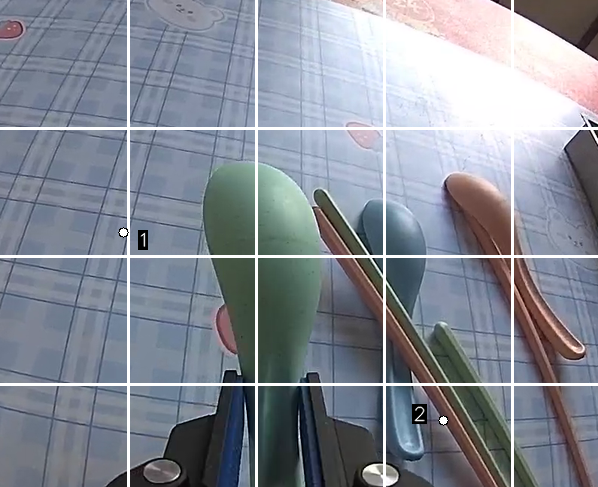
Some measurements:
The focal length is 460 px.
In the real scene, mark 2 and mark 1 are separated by 18 cm, point to point.
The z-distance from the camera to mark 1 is 21 cm.
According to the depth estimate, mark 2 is 21 cm from the camera.
